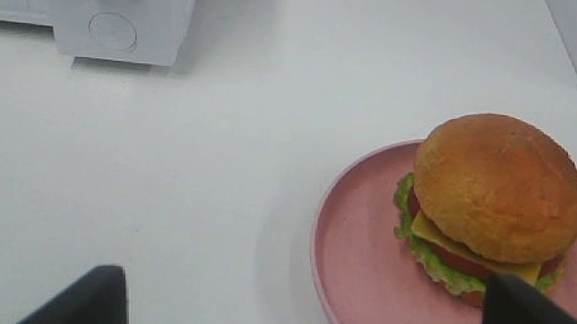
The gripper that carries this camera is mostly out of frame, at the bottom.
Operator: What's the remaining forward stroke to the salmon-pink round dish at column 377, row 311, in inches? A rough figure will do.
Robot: roughly 9 inches
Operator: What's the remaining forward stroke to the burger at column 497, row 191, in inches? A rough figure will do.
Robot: roughly 8 inches
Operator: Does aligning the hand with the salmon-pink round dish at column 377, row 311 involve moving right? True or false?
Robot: true
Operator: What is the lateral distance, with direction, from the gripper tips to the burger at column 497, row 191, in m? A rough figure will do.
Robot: 0.11 meters right
